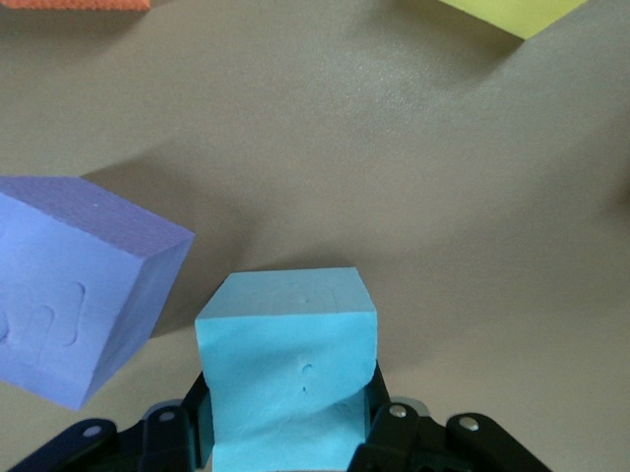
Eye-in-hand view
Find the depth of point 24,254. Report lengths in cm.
About 11.7 cm.
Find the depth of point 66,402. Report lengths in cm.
About 12.8 cm.
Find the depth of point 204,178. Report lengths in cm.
About 17.5 cm.
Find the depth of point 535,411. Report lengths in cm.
About 19.7 cm.
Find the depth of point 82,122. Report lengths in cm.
About 16.9 cm.
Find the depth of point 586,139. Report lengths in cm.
About 17.6 cm.
